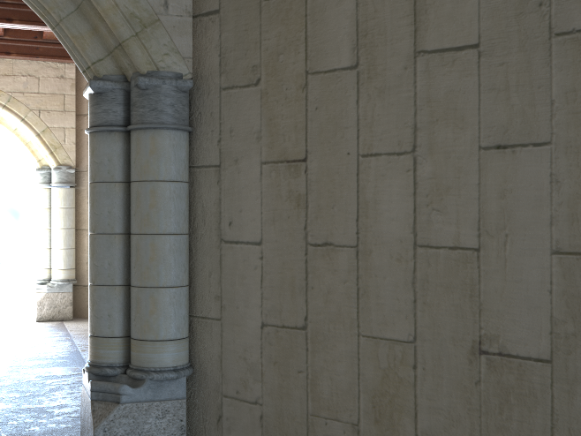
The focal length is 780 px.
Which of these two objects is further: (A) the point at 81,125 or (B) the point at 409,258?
(A) the point at 81,125

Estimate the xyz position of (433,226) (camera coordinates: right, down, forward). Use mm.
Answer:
(499, 30, 2744)

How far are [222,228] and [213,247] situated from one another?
0.35 ft

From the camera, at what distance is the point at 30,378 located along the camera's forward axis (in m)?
5.54

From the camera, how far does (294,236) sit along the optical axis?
317 cm

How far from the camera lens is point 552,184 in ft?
8.09

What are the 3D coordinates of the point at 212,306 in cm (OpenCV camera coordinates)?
(-35, 40, 348)

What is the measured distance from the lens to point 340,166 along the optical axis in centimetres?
301

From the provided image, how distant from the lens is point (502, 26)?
8.46ft

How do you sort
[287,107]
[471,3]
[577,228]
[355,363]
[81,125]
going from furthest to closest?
[81,125], [287,107], [355,363], [471,3], [577,228]

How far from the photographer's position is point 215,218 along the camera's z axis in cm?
347

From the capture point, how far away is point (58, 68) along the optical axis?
349 inches

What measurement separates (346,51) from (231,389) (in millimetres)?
1516

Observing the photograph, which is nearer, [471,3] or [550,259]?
[550,259]

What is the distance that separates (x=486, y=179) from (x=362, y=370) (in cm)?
86

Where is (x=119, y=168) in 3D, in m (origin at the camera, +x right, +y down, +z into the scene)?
(-0.77, -0.22, 3.50)

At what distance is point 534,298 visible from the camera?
2498 mm

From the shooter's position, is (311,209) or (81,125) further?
(81,125)

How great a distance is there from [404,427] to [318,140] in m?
1.14

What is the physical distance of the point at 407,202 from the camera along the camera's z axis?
9.23 ft

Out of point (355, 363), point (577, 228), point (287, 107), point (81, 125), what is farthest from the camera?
point (81, 125)

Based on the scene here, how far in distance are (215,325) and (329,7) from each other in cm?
145

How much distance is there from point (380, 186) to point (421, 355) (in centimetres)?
63
